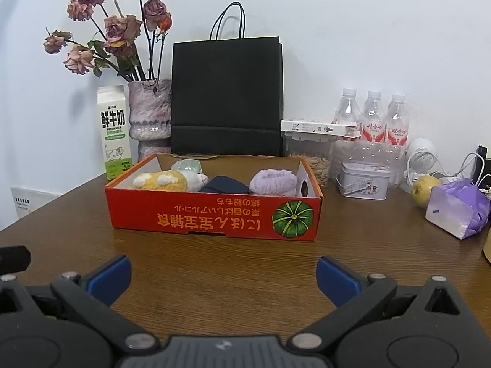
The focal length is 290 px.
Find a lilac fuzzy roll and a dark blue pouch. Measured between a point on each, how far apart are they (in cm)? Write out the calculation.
Lilac fuzzy roll: at (272, 183), depth: about 49.8 cm
Dark blue pouch: at (224, 184), depth: about 49.7 cm
Gap in the image plane: about 8.4 cm
Depth gap = 49.8 - 49.7 = 0.1 cm
Total distance = sqrt(gap in the image plane^2 + depth gap^2) = sqrt(8.4^2 + 0.1^2) = 8.4 cm
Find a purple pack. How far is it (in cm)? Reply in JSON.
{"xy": [459, 209], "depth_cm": 36.8}
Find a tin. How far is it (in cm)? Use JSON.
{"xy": [363, 181], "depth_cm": 53.6}
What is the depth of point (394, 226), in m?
0.431
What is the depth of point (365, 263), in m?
0.339
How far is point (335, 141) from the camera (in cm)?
60.1
